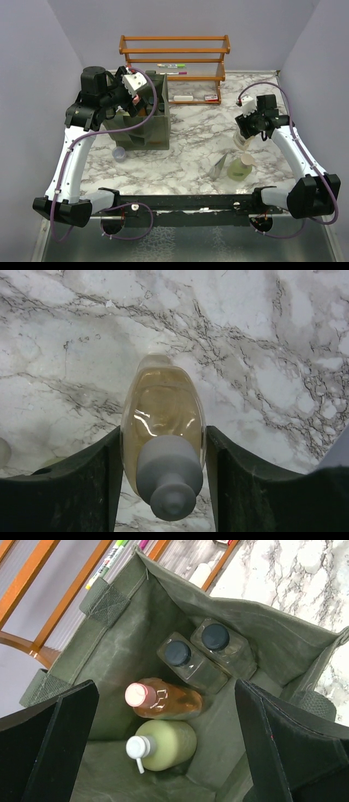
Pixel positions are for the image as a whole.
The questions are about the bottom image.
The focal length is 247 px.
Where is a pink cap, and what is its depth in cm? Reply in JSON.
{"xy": [140, 695], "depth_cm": 31.1}
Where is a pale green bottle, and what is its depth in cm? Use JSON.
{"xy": [170, 744], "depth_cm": 37.0}
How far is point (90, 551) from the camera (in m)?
0.485
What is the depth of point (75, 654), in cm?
25.1
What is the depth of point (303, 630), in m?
0.186
